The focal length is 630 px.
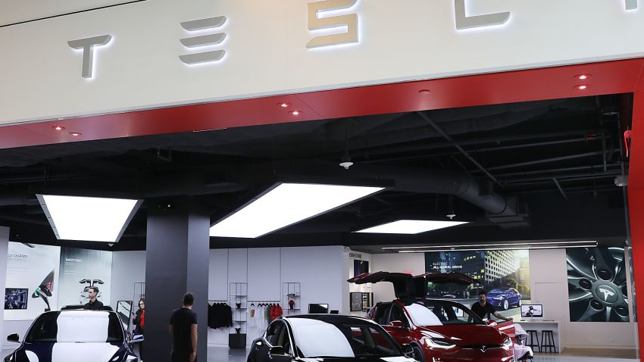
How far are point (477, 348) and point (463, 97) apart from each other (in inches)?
280

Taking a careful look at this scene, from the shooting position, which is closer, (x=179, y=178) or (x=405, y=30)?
(x=405, y=30)

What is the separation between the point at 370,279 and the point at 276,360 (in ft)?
17.9

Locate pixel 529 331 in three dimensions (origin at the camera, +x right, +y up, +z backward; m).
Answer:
(5.68, -4.13, -17.80)

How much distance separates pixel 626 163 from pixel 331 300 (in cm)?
1229

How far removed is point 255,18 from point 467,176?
25.8 feet

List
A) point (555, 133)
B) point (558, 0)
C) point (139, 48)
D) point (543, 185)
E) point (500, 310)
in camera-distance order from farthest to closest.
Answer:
point (500, 310) > point (543, 185) > point (555, 133) > point (139, 48) > point (558, 0)

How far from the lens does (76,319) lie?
8.32 m

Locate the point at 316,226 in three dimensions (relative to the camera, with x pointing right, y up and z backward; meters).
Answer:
(-0.17, -1.24, -17.43)

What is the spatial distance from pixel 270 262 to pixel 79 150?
41.7ft

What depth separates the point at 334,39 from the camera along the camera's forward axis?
14.1ft

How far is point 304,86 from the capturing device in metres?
4.34

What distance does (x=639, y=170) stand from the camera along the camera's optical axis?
24.4 feet

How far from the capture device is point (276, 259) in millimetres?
19656

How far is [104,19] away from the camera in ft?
15.9

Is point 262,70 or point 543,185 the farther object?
point 543,185

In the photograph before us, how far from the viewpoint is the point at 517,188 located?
48.2 ft

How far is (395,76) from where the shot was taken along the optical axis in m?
4.18

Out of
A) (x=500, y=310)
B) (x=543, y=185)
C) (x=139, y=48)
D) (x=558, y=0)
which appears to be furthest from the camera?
(x=500, y=310)

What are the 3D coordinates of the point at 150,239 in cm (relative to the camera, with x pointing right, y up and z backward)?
(-312, -107, -1125)

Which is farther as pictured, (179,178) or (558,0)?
(179,178)

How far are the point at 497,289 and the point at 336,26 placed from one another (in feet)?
57.3

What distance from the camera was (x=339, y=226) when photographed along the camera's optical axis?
55.1 feet
